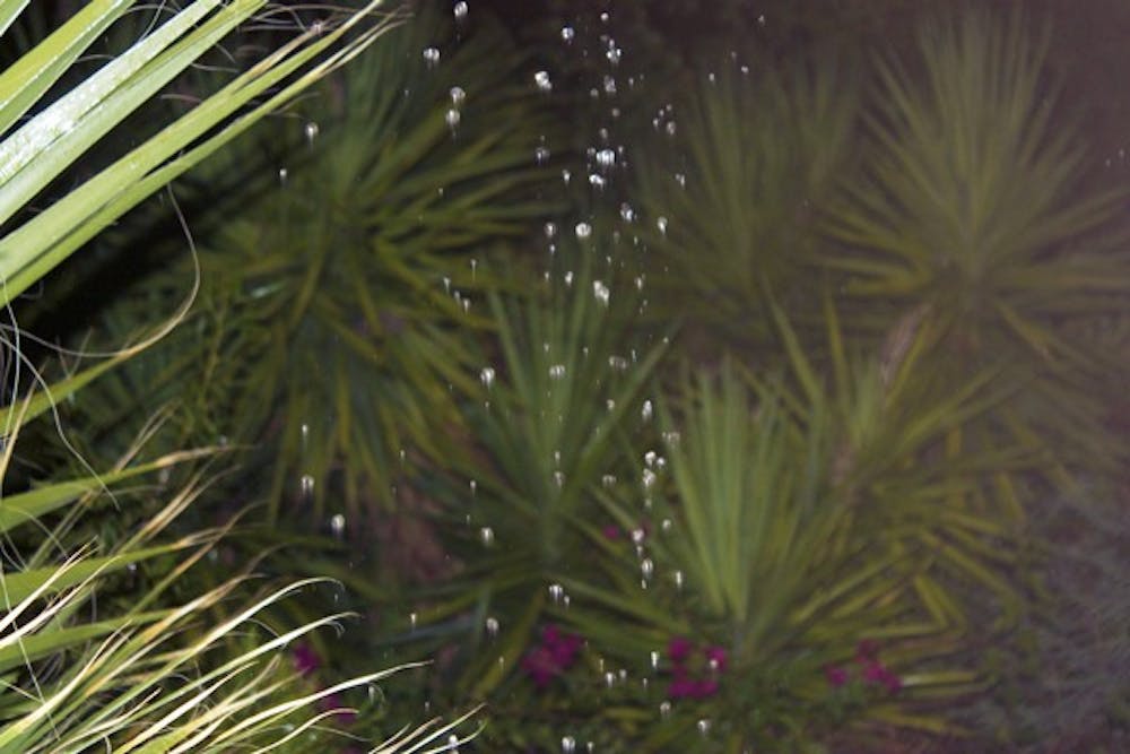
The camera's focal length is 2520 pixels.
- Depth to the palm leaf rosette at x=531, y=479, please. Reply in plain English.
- The camera is 4.52 m from the palm leaf rosette at x=531, y=479.
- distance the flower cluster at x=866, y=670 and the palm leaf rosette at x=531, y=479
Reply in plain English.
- Straight line: 0.68 m.
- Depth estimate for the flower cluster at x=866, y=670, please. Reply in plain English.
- Looks like 4.41 m.
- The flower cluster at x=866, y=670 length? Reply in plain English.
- About 0.14 m, I think.
